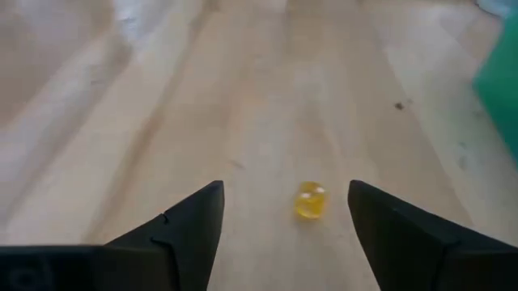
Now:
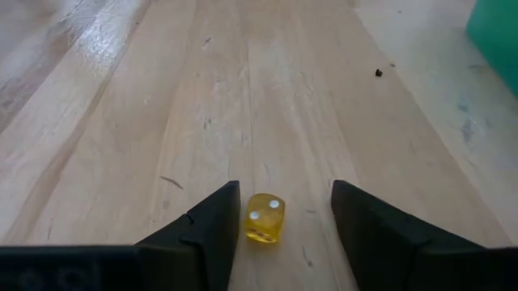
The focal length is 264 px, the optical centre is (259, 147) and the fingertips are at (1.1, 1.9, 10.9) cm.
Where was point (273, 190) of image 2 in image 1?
[314, 181]
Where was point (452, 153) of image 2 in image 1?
[449, 178]
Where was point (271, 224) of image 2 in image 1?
[315, 204]
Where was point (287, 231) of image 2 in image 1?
[328, 211]
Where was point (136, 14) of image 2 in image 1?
[194, 21]
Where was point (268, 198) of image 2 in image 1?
[314, 185]
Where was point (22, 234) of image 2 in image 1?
[115, 200]
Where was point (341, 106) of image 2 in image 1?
[366, 127]
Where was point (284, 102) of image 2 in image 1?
[321, 117]
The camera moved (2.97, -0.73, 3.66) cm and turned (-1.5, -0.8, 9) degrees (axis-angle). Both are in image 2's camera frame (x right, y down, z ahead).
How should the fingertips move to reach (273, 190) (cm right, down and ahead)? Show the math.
In image 1: (314, 181)
Lens distortion: small
With the camera's turn undone = (314, 181) rotated by (1.5, 0.8, -9) degrees = (322, 165)
Shift in x = 322 - 273 = 49 px
Pixels from centre = 322 - 259 = 63 px
Depth = (focal length * move right - pixels from centre * move ahead) / shift = (264 * 2.97 - 63 * 3.66) / 49 = (784.08 - 230.58) / 49 = 553.5 / 49 = 11.3 cm
Right of the camera = (x - centre x) * depth / focal length = (273 - 259) * 11.3 / 264 = 0.6 cm
Down from the camera = (y - centre y) * depth / focal length = (190 - 147) * 11.3 / 264 = 1.8 cm
From the fingertips = (right, down, depth) - fingertips = (0.6, 1.8, 11.3) - (1.1, 1.9, 10.9) = (-0.5, -0.1, 0.4) cm
Would the fingertips close on that exact spot? yes
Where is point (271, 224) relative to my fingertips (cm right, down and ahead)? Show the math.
In image 1: (315, 204)
Lens distortion: small
With the camera's turn undone = (315, 204) rotated by (1.5, 0.8, -9) degrees = (326, 187)
Shift in x = 326 - 271 = 55 px
Pixels from centre = 326 - 259 = 67 px
Depth = (focal length * move right - pixels from centre * move ahead) / shift = (264 * 2.97 - 67 * 3.66) / 55 = (784.08 - 245.22) / 55 = 538.86 / 55 = 9.8 cm
Right of the camera = (x - centre x) * depth / focal length = (271 - 259) * 9.8 / 264 = 0.4 cm
Down from the camera = (y - centre y) * depth / focal length = (224 - 147) * 9.8 / 264 = 2.9 cm
From the fingertips = (right, down, depth) - fingertips = (0.4, 2.9, 9.8) - (1.1, 1.9, 10.9) = (-0.7, 1.0, -1.1) cm
Would the fingertips close on that exact spot? yes
